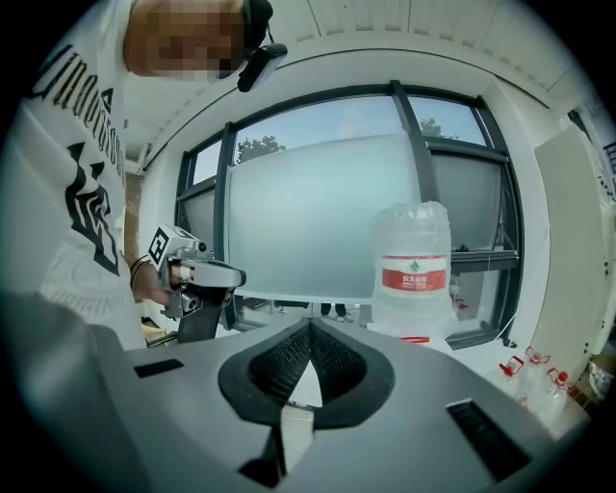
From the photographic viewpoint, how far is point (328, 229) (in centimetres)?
102.2

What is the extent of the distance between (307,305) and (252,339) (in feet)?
4.04

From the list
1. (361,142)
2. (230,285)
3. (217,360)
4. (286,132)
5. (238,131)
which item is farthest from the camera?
(238,131)

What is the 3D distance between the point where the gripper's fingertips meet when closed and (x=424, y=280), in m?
0.41

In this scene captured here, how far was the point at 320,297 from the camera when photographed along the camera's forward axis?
1.07m

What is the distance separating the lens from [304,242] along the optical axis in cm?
107.6

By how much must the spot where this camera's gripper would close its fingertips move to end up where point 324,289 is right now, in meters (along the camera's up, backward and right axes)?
(-0.281, -0.948, 0.119)

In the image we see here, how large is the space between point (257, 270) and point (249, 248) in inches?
7.81

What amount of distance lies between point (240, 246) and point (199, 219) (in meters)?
0.72

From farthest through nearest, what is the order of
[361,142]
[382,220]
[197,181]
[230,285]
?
1. [197,181]
2. [361,142]
3. [382,220]
4. [230,285]

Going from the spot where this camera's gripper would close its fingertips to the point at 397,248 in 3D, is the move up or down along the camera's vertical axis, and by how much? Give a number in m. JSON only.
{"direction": "up", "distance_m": 0.041}

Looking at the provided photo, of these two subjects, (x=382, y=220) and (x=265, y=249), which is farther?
(x=265, y=249)

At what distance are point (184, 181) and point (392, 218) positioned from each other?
7.796 feet

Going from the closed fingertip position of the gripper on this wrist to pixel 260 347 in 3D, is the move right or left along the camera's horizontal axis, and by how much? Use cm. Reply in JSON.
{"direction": "left", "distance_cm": 1.8}

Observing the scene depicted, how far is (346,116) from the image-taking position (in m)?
0.96

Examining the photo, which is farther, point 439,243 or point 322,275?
point 322,275

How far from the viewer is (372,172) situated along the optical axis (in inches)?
36.00

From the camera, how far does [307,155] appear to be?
41.21 inches

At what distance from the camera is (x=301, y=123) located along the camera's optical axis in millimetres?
1076

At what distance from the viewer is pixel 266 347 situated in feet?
0.20

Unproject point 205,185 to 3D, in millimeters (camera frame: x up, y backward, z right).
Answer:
(642, -1301, -1125)

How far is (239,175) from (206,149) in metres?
0.89

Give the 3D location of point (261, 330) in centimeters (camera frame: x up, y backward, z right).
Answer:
(-5.3, -7.9, -3.0)

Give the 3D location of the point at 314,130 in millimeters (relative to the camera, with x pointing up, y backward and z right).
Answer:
(972, -1044, 37)

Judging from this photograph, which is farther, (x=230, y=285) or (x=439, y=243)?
(x=439, y=243)

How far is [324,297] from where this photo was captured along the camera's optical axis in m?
1.05

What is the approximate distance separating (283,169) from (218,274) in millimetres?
1134
